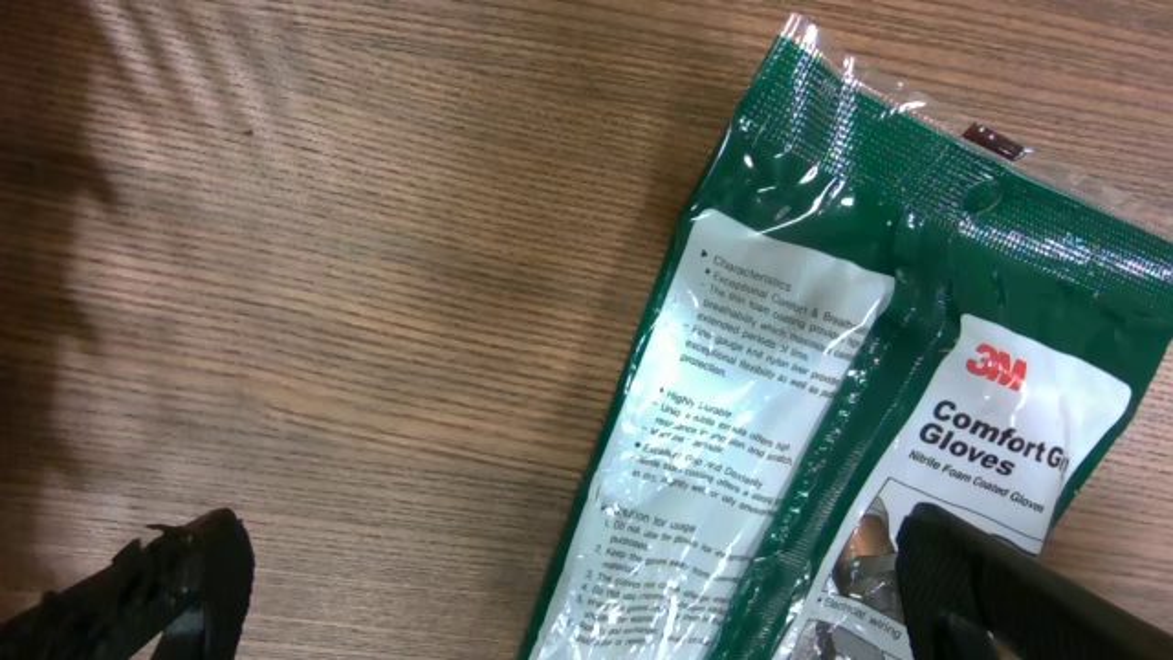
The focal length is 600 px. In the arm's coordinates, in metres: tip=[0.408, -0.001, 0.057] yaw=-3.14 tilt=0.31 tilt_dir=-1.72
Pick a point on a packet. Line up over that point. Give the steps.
Packet: pixel (772, 351)
Where the gripper would land: (572, 417)
Gap right in the picture ≈ 0.050 m
Gap up in the picture ≈ 0.021 m
Picture right, in the arm's axes = (cos(yaw), sin(yaw)) = (cos(-3.14), sin(-3.14)) = (-1.000, -0.002)
Picture up, in the arm's axes = (-sin(yaw), cos(yaw)) = (0.002, -1.000)
Move = gap right × picture right + gap up × picture up = 0.050 × (-1.000, -0.002) + 0.021 × (0.002, -1.000) = (-0.050, -0.021) m
New position = tip + move = (0.408, -0.001) + (-0.050, -0.021) = (0.358, -0.022) m
Length of the move = √((-0.050)² + (-0.021)²) = 0.054 m
Lined up before the move (within 0.02 m)? 0.054 ≥ 0.02, so no
